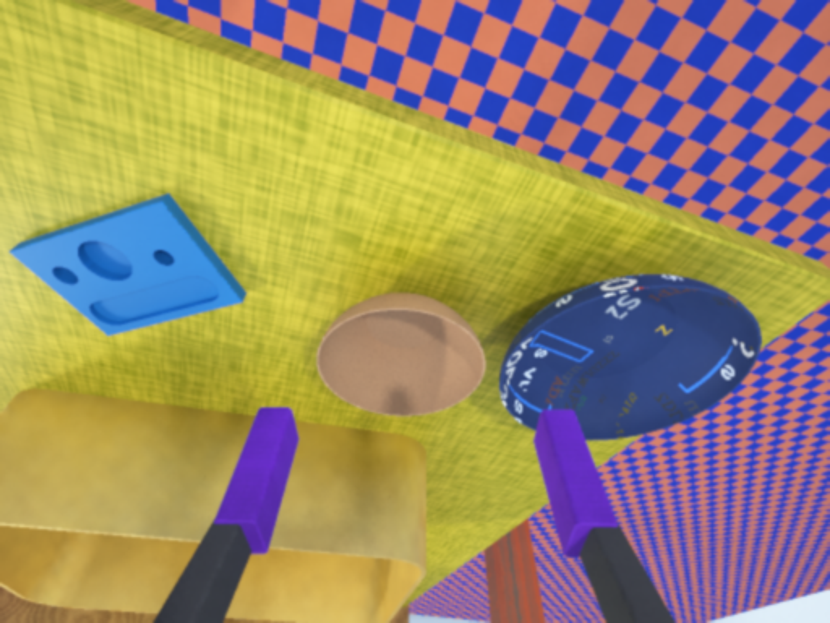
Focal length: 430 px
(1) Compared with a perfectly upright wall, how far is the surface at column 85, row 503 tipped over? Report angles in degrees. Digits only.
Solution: 0
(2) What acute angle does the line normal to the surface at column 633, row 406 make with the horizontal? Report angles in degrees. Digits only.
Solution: 42
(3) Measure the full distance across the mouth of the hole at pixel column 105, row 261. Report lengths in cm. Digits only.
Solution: 3.2
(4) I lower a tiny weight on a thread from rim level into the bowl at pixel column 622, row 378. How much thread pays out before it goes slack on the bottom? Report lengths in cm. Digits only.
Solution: 3.7
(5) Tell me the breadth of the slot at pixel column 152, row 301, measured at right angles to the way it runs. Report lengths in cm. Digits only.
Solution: 2.4
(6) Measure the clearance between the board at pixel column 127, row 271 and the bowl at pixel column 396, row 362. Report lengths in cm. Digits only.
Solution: 6.4
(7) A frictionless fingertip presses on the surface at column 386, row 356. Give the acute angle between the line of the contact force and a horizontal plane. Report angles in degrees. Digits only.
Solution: 47
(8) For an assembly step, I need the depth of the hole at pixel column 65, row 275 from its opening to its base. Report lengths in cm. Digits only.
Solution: 0.7
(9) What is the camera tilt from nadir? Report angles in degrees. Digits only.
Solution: 44
